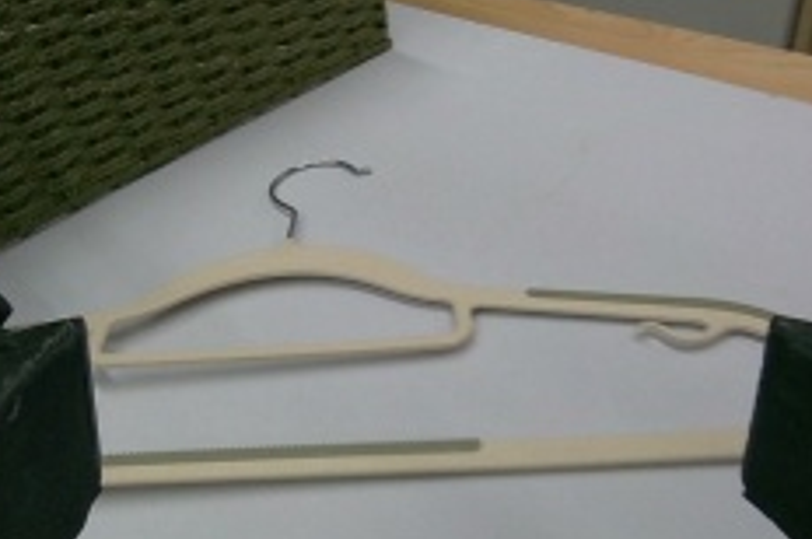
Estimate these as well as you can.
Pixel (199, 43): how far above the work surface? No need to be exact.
Relative to the work surface, the height of pixel (199, 43) is 2 inches.

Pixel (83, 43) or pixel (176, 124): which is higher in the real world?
The one that's higher is pixel (83, 43).

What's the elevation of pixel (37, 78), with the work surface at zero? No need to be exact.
Measured up from the work surface, pixel (37, 78) is at 3 inches.

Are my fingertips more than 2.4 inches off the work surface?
Yes.

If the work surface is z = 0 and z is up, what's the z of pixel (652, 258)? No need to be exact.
Measured up from the work surface, pixel (652, 258) is at 0 inches.

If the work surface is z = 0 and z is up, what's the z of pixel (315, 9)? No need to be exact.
Measured up from the work surface, pixel (315, 9) is at 2 inches.

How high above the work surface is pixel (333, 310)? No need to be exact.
Measured up from the work surface, pixel (333, 310) is at 0 inches.

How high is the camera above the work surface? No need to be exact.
The camera is 8 inches above the work surface.

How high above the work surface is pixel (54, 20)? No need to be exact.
Measured up from the work surface, pixel (54, 20) is at 4 inches.

